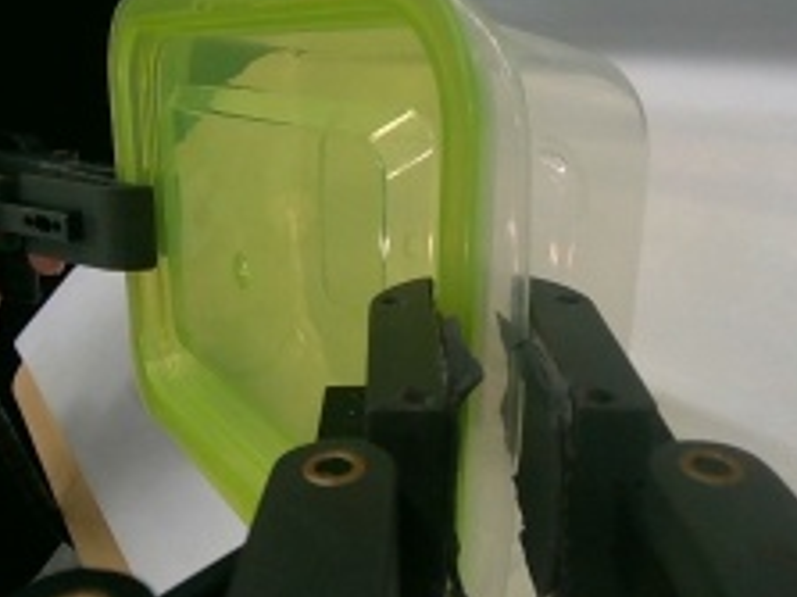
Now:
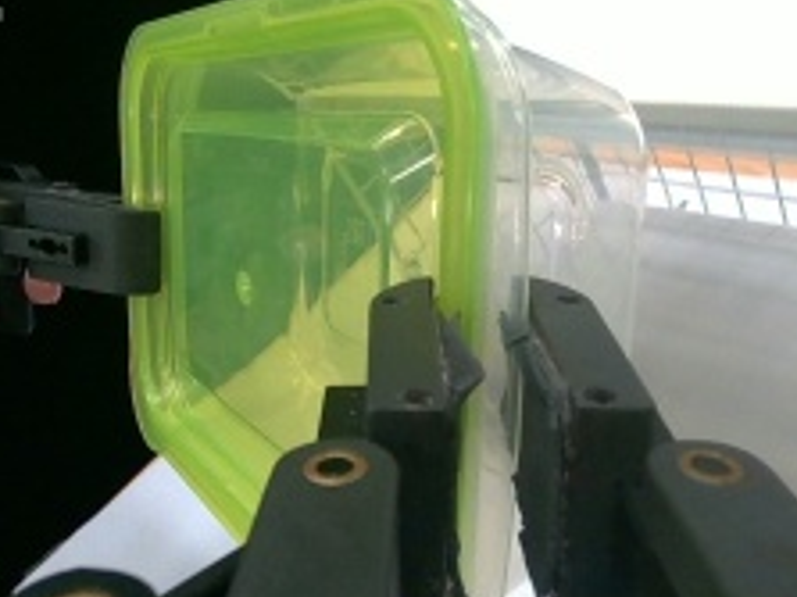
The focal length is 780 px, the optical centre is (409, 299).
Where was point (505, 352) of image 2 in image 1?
moved
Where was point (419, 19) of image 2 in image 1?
moved
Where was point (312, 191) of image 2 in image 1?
moved
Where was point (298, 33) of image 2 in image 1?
moved
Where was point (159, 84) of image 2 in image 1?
moved
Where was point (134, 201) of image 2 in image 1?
moved
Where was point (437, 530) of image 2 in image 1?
on the gripper
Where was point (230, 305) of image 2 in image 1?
moved
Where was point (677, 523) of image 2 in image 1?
on the gripper
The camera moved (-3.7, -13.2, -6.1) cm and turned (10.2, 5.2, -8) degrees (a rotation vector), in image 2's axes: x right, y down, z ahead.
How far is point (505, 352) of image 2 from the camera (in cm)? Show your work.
Match in image 1: it moved, so can't triangulate
Estimated depth ≈ 10.0 cm
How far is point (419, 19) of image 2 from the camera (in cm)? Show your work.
Match in image 1: it moved, so can't triangulate
Estimated depth ≈ 10.6 cm
